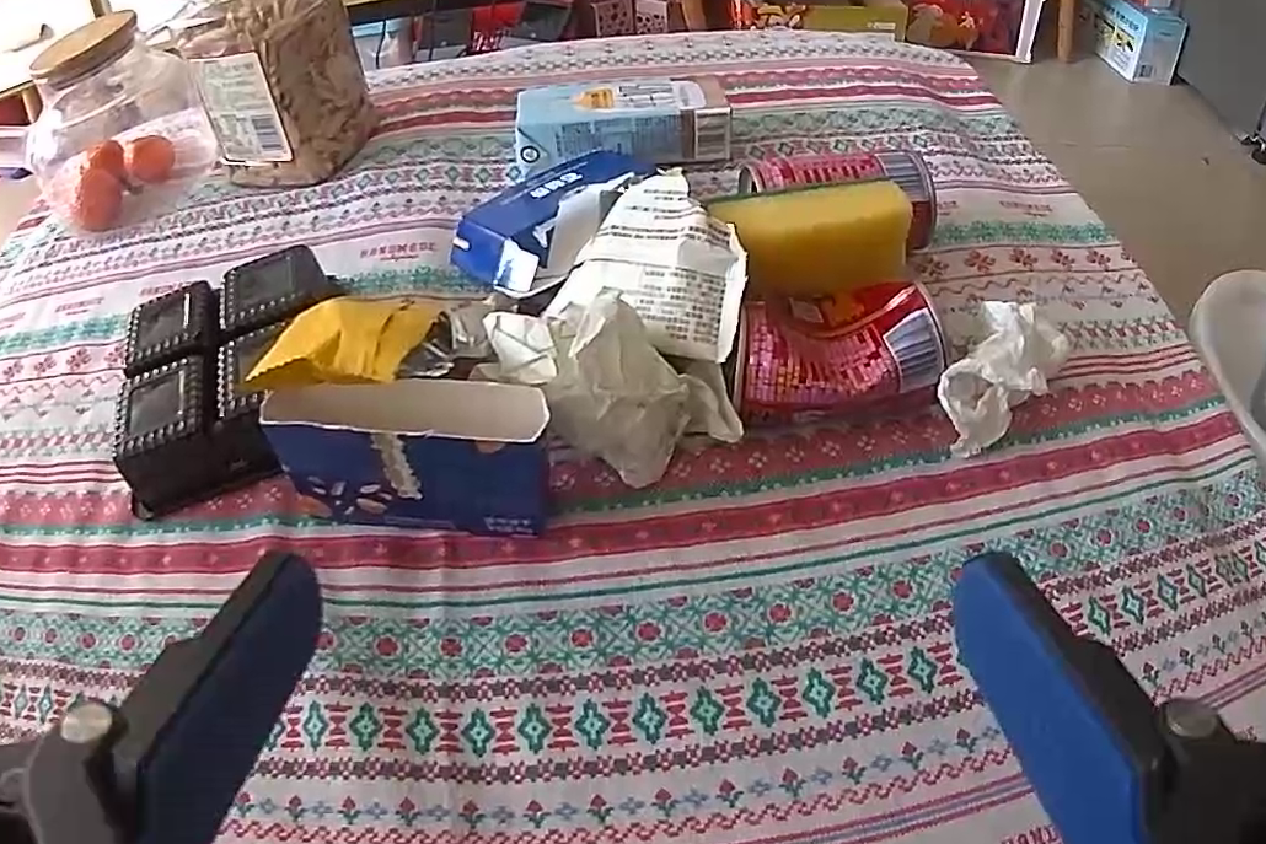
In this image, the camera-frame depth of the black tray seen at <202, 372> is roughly 27.7 centimetres.
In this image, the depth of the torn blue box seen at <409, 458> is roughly 23.2 centimetres.
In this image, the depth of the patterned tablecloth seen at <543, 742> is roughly 20.9 centimetres.
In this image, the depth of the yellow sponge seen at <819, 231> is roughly 29.2 centimetres.
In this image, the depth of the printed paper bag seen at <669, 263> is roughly 28.3 centimetres.
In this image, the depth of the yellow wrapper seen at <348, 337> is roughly 23.4 centimetres.
